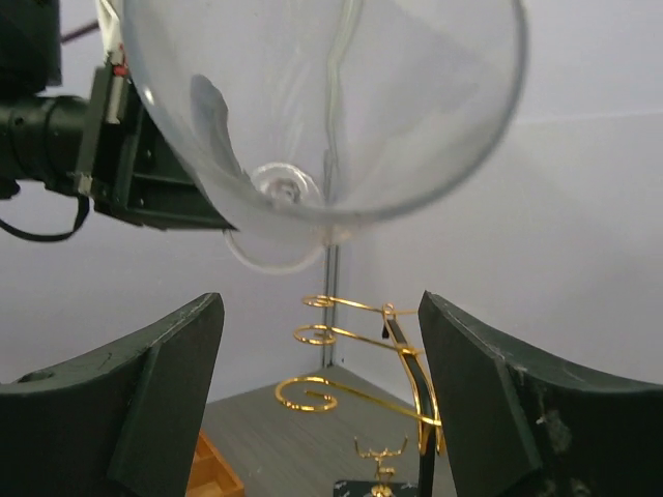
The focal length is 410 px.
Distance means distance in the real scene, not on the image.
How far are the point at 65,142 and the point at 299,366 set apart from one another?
90.5 centimetres

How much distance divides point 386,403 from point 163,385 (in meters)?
0.781

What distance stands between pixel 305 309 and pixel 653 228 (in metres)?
0.730

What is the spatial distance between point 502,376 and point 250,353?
0.940 m

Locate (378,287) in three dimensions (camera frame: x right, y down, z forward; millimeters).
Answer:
(126, 81, 972)

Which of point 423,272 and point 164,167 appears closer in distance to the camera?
point 164,167

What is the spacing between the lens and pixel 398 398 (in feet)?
2.997

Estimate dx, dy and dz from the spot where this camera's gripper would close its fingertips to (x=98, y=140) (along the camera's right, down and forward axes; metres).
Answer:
(-0.128, -0.083, 0.081)

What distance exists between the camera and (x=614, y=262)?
595 millimetres

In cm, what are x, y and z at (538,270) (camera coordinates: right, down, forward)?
(35.8, 2.9, 68.2)

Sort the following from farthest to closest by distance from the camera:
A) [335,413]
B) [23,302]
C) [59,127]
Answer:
[335,413]
[23,302]
[59,127]

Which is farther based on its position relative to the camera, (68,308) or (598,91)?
(68,308)

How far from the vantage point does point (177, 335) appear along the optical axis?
105 mm

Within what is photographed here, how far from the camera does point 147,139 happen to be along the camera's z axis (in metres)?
0.246

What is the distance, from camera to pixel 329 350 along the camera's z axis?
110.4 cm

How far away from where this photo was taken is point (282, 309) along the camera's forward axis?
1009 millimetres

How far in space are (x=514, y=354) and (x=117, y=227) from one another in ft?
2.612

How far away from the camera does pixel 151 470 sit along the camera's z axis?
90mm

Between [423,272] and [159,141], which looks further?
[423,272]

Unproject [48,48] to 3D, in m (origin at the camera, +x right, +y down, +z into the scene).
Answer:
(-0.181, -0.133, 0.262)

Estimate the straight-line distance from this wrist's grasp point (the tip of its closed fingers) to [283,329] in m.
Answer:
0.895

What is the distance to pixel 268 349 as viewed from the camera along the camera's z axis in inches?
39.49

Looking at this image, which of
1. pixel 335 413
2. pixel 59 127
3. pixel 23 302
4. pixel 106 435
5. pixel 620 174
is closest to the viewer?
pixel 106 435

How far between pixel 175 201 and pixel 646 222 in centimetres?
62.7

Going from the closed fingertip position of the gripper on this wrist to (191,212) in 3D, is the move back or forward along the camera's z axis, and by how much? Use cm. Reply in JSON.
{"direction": "forward", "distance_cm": 9.5}

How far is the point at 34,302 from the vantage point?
0.690 m

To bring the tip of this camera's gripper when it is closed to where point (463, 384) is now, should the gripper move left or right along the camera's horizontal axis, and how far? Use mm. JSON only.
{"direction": "right", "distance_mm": 38}
